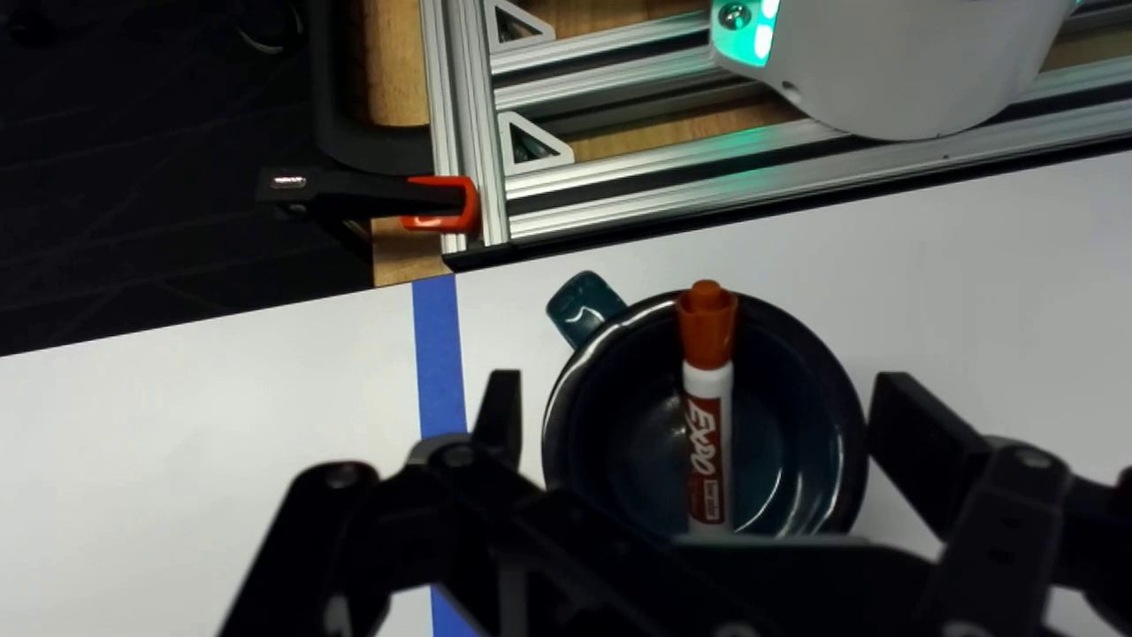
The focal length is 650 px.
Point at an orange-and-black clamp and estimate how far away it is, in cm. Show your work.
Position in the image: (312, 193)
Opposite edges: (256, 191), (479, 206)
Size in pixels = sqrt((479 - 256)^2 + (206 - 191)^2) = 224 px
Actual size ≈ 10.9 cm
Distance from the camera = focal length * actual size / size in pixels = 650 * 10.9 / 224 = 31.6 cm
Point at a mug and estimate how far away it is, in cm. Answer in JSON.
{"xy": [615, 443], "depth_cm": 27.2}
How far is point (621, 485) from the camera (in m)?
0.274
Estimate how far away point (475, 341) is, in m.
0.325
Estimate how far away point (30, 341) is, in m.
1.310
